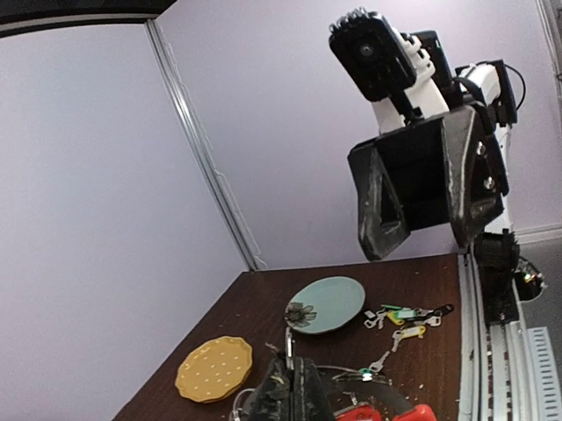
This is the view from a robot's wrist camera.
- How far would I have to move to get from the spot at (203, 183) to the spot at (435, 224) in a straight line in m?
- 0.86 m
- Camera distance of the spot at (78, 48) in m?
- 0.56 m
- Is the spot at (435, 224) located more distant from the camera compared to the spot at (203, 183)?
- no
